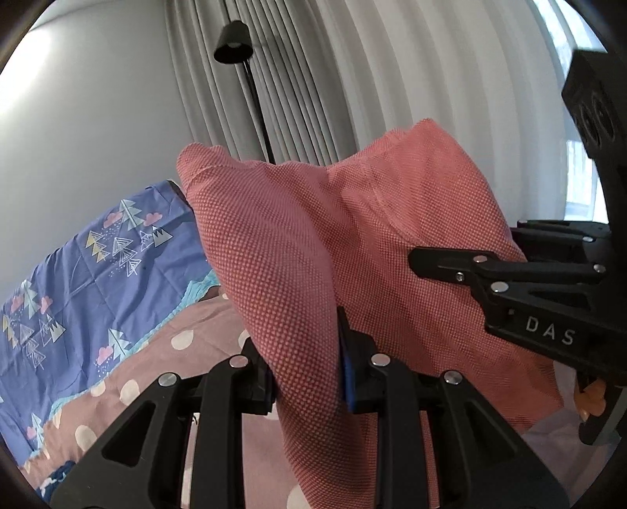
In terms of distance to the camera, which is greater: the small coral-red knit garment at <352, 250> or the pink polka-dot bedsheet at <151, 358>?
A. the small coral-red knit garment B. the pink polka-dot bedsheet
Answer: B. the pink polka-dot bedsheet
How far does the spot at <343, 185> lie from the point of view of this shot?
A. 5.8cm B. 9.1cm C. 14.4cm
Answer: C. 14.4cm
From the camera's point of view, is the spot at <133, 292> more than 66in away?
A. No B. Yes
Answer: A. No
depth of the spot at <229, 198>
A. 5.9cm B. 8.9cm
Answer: B. 8.9cm
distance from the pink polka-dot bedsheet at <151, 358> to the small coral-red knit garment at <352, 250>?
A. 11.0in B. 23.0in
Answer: B. 23.0in
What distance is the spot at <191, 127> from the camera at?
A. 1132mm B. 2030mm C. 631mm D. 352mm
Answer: A. 1132mm
